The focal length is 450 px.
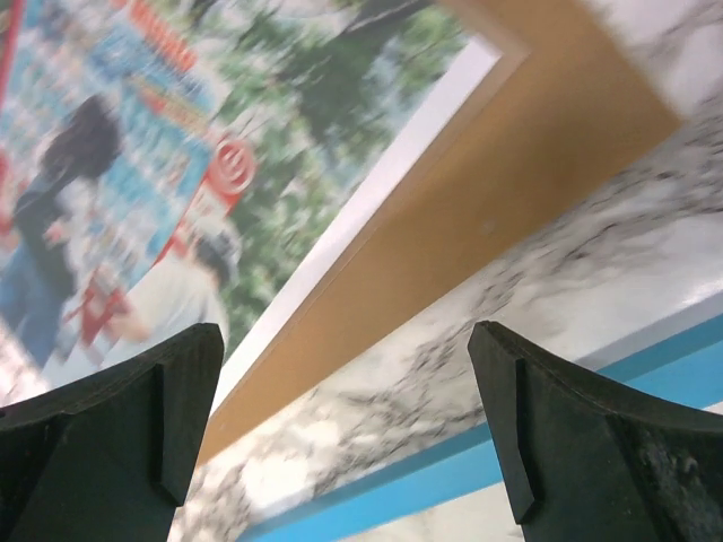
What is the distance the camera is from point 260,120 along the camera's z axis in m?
0.22

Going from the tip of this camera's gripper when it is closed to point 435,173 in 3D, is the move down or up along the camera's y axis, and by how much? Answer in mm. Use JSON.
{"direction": "up", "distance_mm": 63}

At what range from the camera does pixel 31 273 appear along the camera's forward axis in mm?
345

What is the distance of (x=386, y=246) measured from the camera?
209mm

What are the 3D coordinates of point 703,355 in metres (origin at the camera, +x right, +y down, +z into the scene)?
(0.118, 0.028, 0.152)

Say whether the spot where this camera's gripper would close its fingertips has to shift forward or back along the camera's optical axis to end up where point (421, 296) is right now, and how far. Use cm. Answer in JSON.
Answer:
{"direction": "forward", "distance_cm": 6.0}

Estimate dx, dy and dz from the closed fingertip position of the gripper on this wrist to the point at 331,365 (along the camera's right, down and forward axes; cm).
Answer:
(-1.2, 3.0, 9.2)

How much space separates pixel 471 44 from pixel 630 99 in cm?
6.2

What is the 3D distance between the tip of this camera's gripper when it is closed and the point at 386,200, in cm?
7.7

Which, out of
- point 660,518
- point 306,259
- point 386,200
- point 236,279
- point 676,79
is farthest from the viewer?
point 236,279

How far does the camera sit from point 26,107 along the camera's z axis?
11.65 inches

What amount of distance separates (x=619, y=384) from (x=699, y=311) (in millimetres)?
106

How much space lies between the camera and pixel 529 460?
0.334 feet

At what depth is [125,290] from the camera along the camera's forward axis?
0.979 ft

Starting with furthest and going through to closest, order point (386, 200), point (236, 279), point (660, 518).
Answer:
point (236, 279) → point (386, 200) → point (660, 518)

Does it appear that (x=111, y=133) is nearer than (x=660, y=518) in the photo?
No

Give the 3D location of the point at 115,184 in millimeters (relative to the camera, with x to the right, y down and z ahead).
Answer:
(-156, -56, 276)

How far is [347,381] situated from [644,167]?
0.557 ft

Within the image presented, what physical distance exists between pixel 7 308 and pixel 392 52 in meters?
0.39

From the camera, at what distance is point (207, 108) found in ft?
0.76

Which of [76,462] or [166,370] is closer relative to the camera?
[76,462]

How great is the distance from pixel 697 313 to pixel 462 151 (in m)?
0.11

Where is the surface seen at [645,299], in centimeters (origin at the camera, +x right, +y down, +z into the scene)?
(11.0, 1.0, 17.2)

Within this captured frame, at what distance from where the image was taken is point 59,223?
312mm

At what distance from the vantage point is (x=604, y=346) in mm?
183

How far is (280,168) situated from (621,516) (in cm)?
19.7

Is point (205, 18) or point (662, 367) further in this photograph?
point (205, 18)
